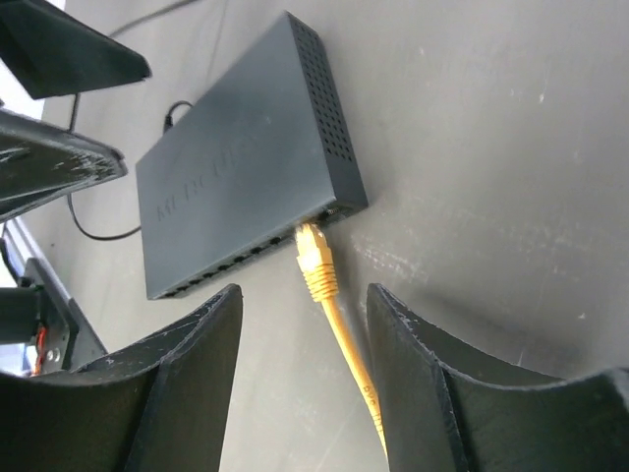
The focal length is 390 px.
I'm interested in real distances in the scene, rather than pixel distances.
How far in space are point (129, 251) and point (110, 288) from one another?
1.82 inches

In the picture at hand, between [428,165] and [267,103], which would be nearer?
[428,165]

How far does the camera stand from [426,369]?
0.250 ft

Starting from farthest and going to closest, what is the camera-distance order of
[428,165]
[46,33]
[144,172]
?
[144,172]
[46,33]
[428,165]

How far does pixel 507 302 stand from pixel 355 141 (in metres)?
0.10

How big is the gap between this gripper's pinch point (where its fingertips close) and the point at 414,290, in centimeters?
4.4

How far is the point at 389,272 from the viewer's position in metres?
0.16

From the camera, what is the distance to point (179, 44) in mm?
307

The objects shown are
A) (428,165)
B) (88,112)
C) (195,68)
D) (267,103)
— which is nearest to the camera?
(428,165)

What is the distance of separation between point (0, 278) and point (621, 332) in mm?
714

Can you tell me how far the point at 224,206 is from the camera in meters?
0.20

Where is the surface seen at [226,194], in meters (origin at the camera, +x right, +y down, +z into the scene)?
(-0.046, -0.023, 0.200)

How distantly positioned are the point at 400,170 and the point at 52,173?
150 millimetres

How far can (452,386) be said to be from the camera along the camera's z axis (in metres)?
0.06

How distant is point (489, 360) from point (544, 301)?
61mm

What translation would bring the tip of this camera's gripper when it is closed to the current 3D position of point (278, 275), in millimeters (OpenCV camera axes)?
(-15, -1, 58)

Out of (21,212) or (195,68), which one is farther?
(195,68)

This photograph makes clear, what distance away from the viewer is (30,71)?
0.22 m

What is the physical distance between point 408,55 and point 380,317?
11.7 cm

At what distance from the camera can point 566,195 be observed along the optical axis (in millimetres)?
124

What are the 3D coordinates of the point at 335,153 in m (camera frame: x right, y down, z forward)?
(0.009, -0.038, 0.170)

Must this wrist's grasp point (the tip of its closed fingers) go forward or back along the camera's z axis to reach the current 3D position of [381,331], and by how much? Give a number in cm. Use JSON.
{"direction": "back", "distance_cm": 3.0}

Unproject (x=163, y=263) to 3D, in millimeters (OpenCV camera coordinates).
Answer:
(-92, 15, 235)

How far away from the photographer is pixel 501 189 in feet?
0.45

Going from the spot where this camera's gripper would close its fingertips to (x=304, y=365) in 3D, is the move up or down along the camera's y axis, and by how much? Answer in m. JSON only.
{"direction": "down", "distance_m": 0.042}

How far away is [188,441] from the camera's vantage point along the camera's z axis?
0.08 metres

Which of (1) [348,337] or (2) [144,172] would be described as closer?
(1) [348,337]
